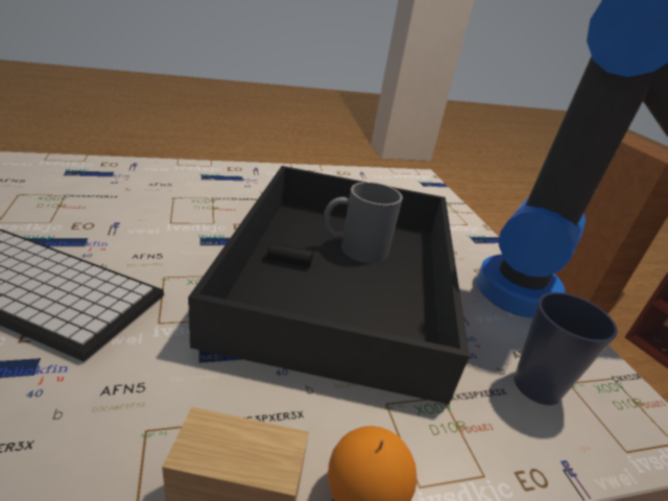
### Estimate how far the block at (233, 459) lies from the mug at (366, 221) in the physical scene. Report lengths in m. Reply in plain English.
It's about 0.421m.

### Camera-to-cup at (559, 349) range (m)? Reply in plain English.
Approximately 0.468m.

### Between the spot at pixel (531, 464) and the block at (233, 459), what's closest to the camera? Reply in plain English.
The block at (233, 459) sits closer.

